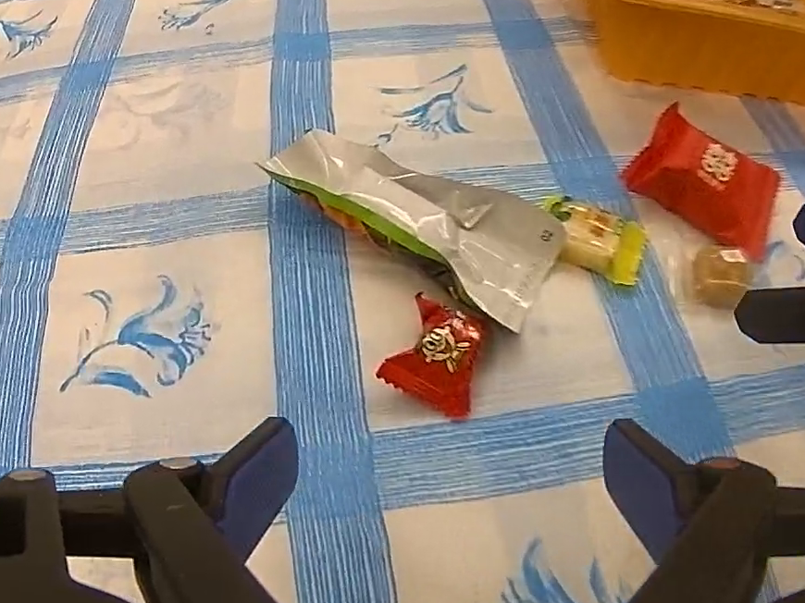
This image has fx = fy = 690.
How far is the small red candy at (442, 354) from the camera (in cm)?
22.1
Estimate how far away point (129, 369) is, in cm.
22.0
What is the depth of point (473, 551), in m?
0.193
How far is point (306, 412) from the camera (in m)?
0.217
